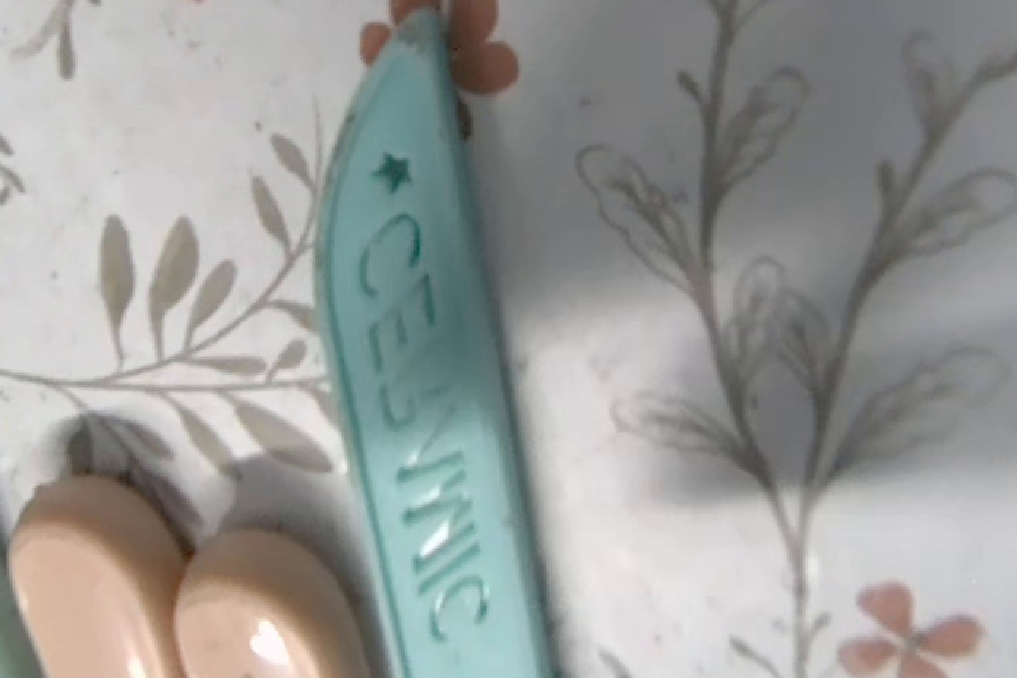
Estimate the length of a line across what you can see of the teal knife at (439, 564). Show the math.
Actual size: about 2.0 cm
Edge pixels: (375, 577), (536, 547)
Size in pixels = sqrt((536 - 375)^2 + (577 - 547)^2) = 164 px
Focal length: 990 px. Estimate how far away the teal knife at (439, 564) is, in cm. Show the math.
Distance from the camera = focal length * actual size / size in pixels = 990 * 2.0 / 164 = 12.1 cm
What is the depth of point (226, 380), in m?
0.124
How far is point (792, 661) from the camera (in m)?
0.114
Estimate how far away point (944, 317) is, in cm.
9.8
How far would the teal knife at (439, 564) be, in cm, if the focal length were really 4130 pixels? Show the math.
Distance from the camera = focal length * actual size / size in pixels = 4130 * 2.0 / 164 = 50.4 cm
